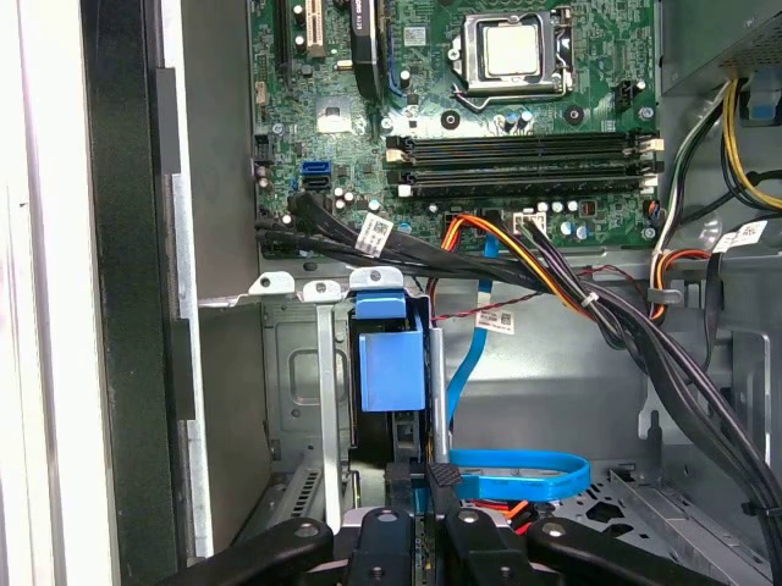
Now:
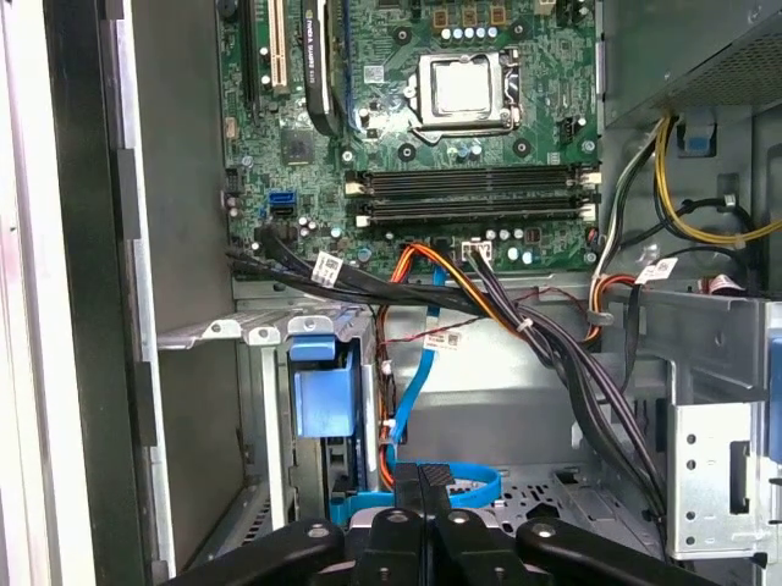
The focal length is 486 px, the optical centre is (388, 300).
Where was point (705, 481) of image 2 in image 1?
out of view
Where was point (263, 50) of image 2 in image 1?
[297, 8]
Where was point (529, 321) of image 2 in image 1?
[595, 295]
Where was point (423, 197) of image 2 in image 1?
[469, 166]
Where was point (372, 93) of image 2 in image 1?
[412, 56]
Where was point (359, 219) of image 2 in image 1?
[402, 188]
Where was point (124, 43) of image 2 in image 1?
out of view
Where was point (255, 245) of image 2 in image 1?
[287, 219]
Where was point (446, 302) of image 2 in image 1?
[504, 274]
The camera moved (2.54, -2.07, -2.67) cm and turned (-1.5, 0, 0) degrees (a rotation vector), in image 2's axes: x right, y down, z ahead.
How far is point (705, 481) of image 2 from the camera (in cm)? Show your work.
Match in image 1: out of view, so can't triangulate
Depth: about 18.2 cm
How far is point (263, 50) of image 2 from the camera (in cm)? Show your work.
Match in image 1: (297, 8)
Lens distortion: small
Without the rotation = (297, 8) rotated by (1.5, 0, 0) degrees = (296, -10)
Parallax in y = -10 - 50 = -60 px
Pixels from centre = -10 - 300 = -310 px
Depth = (focal length * move down - pixels from centre * move ahead) / parallax = (486 * (-2.07) - (-310) * (-2.67)) / (-60) = (-1006.02 - 827.7) / (-60) = -1833.72 / (-60) = 30.6 cm
